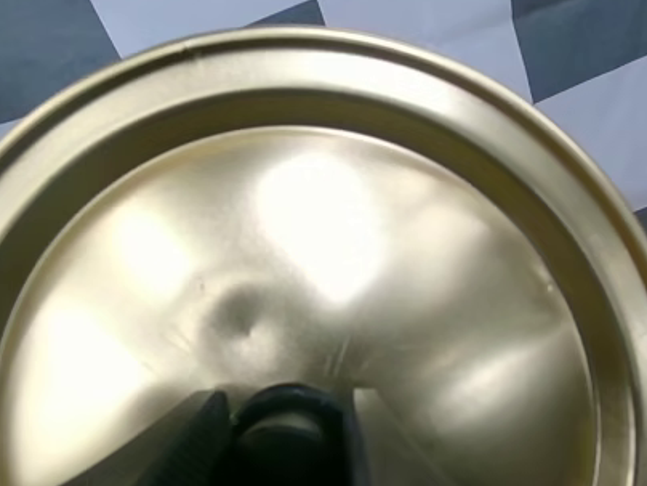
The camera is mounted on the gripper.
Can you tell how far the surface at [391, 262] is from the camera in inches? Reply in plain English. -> Approximately 6 inches.
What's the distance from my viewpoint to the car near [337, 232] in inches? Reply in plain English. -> I'd need a view that shows the car, and this one doesn't.
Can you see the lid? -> yep
